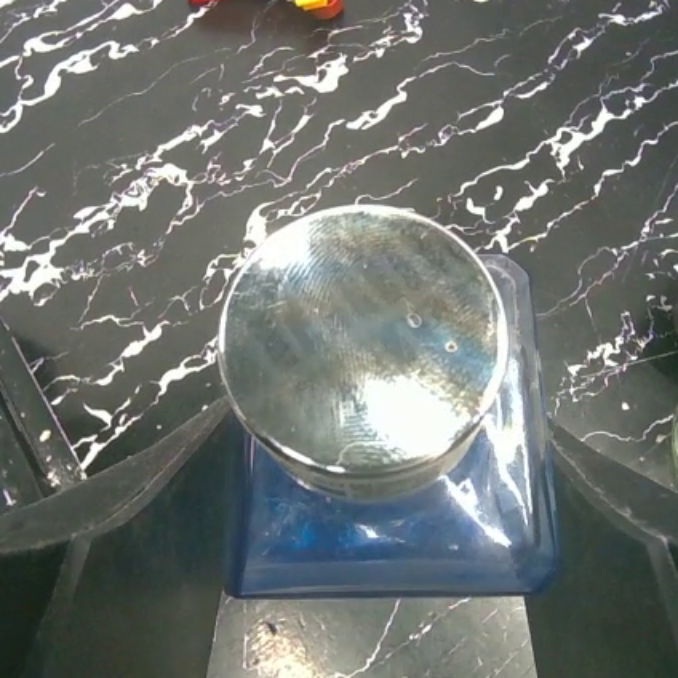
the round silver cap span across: 1.8 inches
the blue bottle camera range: 3.6 inches
